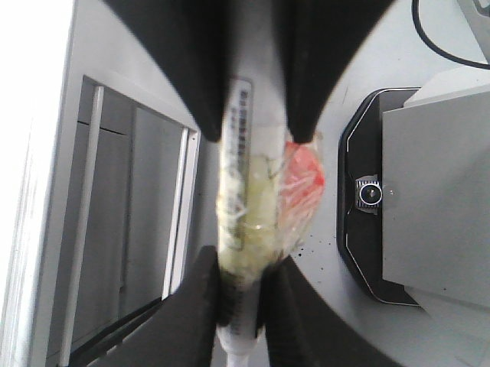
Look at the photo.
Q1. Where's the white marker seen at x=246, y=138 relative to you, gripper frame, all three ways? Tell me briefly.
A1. 0.000 m to the right, 0.049 m up and 0.018 m back in the gripper frame.

